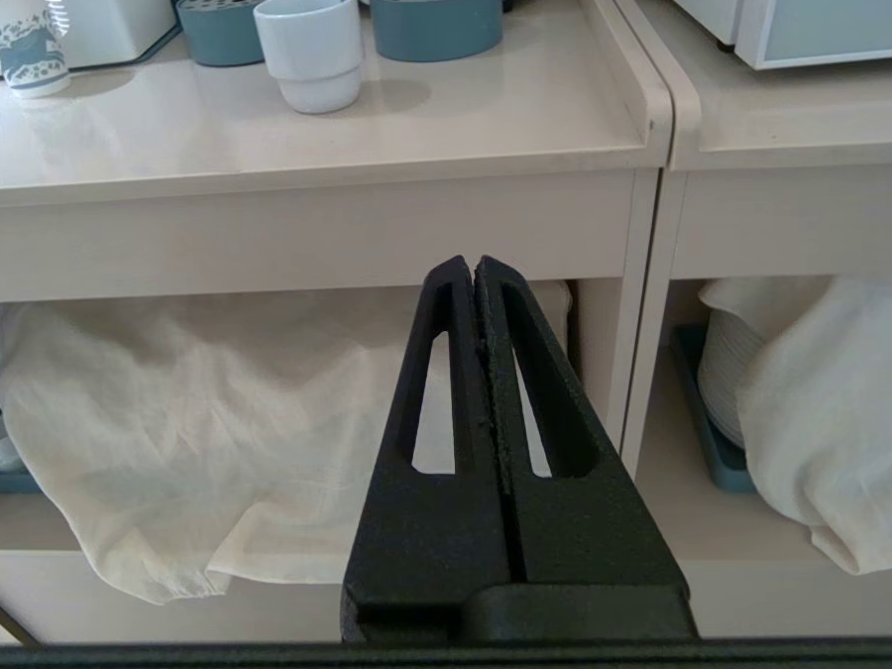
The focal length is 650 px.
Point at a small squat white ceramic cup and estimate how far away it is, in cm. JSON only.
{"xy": [309, 18], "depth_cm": 43.9}
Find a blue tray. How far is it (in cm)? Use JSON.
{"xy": [723, 454], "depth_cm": 75.6}
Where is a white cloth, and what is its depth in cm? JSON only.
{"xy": [194, 404], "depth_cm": 73.6}
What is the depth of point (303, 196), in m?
0.43
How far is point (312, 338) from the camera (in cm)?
71.6
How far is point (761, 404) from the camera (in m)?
0.65
